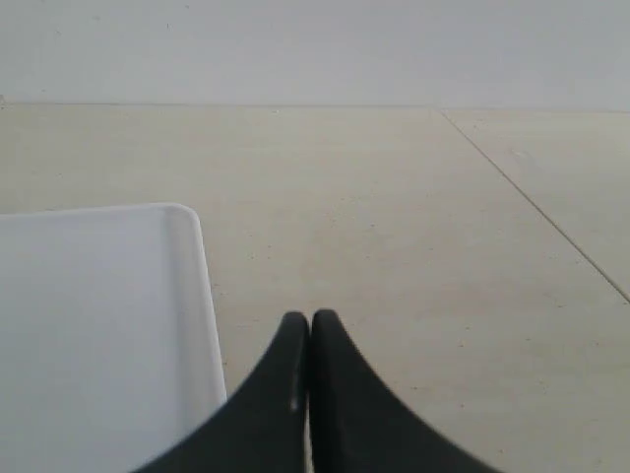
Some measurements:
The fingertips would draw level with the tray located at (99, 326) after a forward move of 19.0cm.
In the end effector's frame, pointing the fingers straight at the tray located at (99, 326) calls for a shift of 14.4cm to the left and 11.7cm down.
